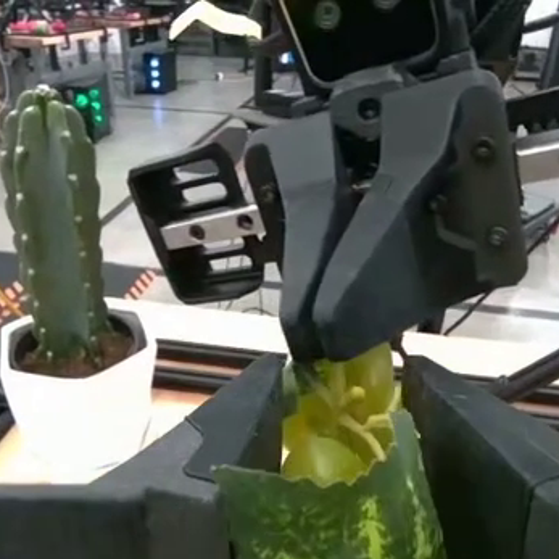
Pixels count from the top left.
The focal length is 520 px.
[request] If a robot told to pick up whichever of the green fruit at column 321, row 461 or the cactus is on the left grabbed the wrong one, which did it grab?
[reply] the green fruit
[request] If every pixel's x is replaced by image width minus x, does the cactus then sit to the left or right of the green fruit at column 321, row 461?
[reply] right
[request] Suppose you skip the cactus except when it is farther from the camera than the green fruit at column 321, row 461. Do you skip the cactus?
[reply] no
